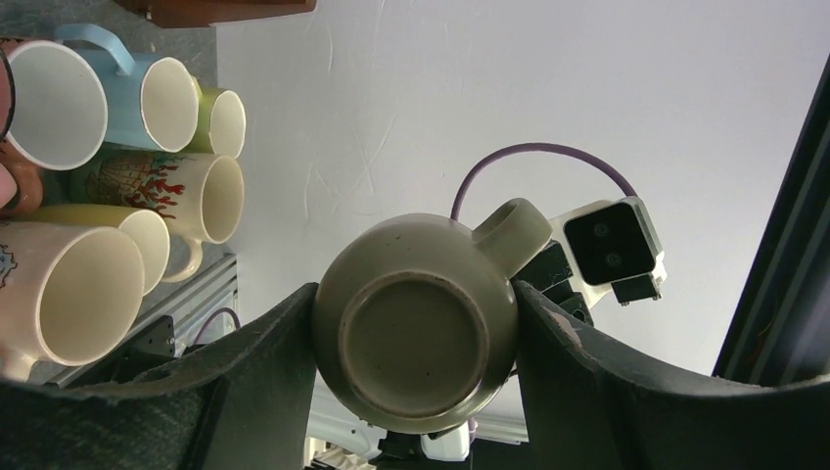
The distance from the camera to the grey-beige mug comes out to 11.0 centimetres.
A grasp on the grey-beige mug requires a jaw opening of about 5.7 centimetres.
